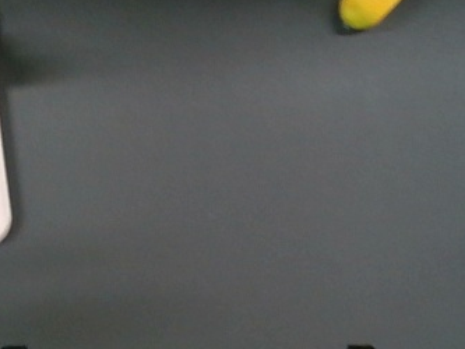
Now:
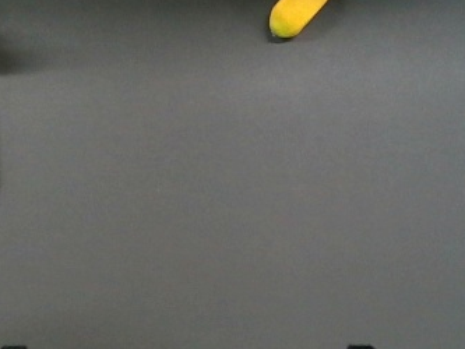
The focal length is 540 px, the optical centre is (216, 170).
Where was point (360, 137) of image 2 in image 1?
[447, 144]
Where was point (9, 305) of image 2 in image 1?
out of view
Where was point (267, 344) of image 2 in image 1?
out of view
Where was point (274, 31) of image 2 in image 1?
[346, 22]
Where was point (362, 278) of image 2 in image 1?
[448, 306]
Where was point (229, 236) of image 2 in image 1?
[295, 265]
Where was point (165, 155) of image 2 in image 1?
[217, 175]
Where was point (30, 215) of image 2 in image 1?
[61, 251]
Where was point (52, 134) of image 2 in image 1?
[82, 155]
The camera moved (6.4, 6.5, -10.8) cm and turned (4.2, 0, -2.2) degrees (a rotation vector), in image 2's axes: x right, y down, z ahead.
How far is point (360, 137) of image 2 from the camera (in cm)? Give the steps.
Match in image 1: (447, 144)
Lens distortion: small
With the camera's turn undone = (447, 144) rotated by (-4.2, 0, 2.2) degrees = (447, 192)
Parallax in x = 447 - 360 = 87 px
Pixels from centre = 447 - 216 = 231 px
Depth = (focal length × move right - pixels from centre × move ahead) / parallax = (540 × 6.4 - 231 × (-10.8)) / 87 = (3456 - (-2494.8)) / 87 = 5950.8 / 87 = 68.4 cm
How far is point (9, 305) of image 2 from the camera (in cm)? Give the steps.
Match in image 1: out of view, so can't triangulate
Estimated depth ≈ 68.1 cm
